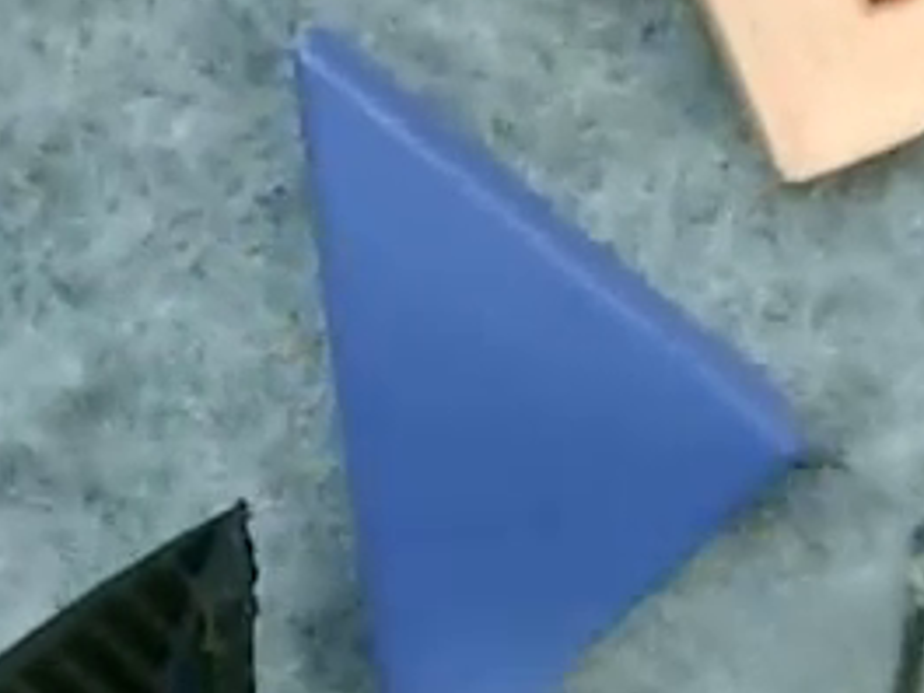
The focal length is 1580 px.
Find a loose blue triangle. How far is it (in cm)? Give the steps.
Location: (502, 365)
Edge pixels: (337, 423), (753, 365)
Span in the image = sqrt((753 - 337)^2 + (423 - 365)^2) = 420 px
Actual span: about 3.3 cm
Distance from the camera = focal length * actual span / span in the image = 1580 * 3.3 / 420 = 12.4 cm
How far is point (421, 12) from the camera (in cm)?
11.7
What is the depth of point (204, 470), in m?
0.130
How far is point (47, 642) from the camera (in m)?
0.108
